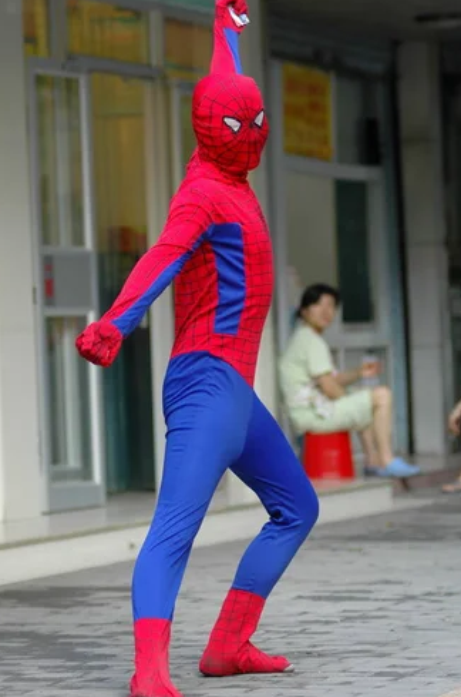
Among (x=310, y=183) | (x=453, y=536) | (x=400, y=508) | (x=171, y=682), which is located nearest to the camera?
(x=171, y=682)

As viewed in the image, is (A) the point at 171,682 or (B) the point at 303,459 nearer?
(A) the point at 171,682

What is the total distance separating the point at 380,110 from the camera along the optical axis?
19527 millimetres

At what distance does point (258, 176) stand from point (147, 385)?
1893 millimetres

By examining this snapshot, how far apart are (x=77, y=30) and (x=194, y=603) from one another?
5.03 metres

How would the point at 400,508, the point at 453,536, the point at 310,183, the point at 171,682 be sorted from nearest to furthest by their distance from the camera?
the point at 171,682 → the point at 453,536 → the point at 400,508 → the point at 310,183

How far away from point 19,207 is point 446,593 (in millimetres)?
4041

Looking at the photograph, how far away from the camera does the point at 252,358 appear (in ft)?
24.3

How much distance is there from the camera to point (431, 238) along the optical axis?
777 inches

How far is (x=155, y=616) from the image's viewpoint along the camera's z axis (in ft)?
23.2

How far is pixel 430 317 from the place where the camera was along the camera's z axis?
19721mm

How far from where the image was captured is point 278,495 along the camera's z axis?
758 centimetres

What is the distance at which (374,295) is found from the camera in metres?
19.5

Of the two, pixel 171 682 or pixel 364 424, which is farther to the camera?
pixel 364 424

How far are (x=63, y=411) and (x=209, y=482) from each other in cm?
664

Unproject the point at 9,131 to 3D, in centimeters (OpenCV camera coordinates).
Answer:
(-126, -123, 1277)

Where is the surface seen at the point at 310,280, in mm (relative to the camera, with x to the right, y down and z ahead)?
(659, -559, 18371)

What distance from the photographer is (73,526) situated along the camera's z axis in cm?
1220

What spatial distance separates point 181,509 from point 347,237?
39.8 ft

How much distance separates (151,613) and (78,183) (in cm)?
705

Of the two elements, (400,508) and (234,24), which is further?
(400,508)

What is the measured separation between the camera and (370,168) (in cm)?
1931

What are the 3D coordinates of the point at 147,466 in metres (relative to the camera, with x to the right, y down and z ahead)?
(-0.56, 0.79, 15.03)
